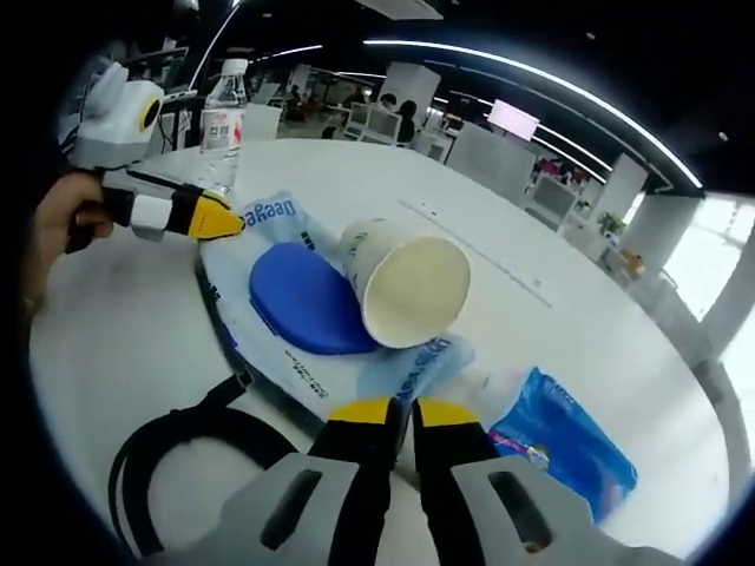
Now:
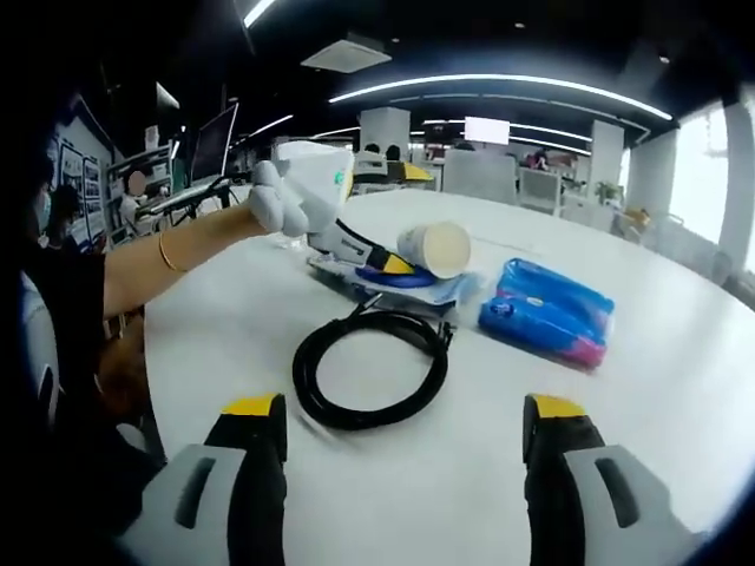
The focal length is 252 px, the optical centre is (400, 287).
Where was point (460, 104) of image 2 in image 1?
[495, 86]
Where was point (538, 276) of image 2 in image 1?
[564, 418]
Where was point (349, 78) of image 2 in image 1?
[392, 25]
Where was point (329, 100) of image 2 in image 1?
[364, 41]
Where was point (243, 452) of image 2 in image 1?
on the gripper
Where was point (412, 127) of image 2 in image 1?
[437, 93]
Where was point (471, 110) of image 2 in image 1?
[504, 95]
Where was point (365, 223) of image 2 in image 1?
[330, 180]
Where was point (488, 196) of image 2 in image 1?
[494, 186]
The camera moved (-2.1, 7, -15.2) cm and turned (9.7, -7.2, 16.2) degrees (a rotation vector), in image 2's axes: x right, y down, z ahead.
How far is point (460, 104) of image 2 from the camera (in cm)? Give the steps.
Match in image 1: (495, 86)
Lens distortion: too large to triangulate
Estimated depth ≈ 414.8 cm
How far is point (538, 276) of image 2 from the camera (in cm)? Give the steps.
Match in image 1: (564, 418)
Lens distortion: too large to triangulate
Estimated depth ≈ 23.3 cm
